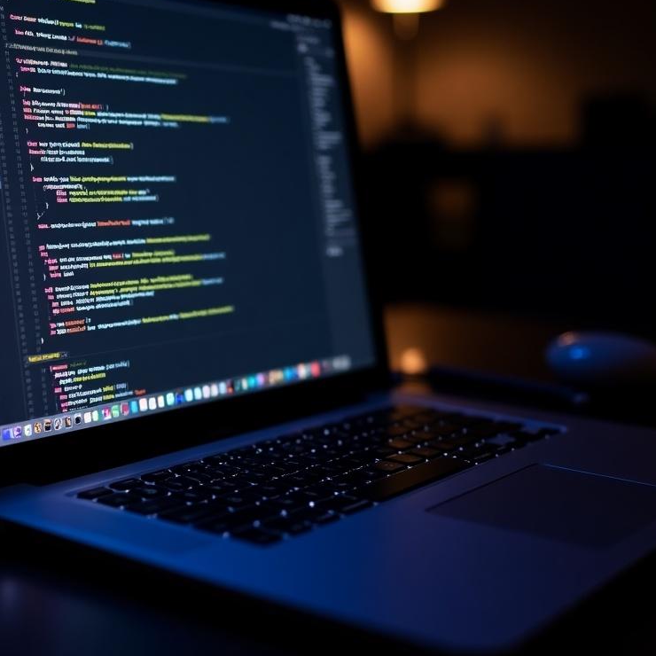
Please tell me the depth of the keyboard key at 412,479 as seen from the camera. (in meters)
0.618 m
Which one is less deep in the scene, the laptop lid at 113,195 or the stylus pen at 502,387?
the laptop lid
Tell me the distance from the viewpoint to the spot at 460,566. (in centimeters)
53.2 cm
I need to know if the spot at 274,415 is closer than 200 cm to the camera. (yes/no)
yes
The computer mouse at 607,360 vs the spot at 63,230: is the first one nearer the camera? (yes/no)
no
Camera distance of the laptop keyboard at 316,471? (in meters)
0.627 m
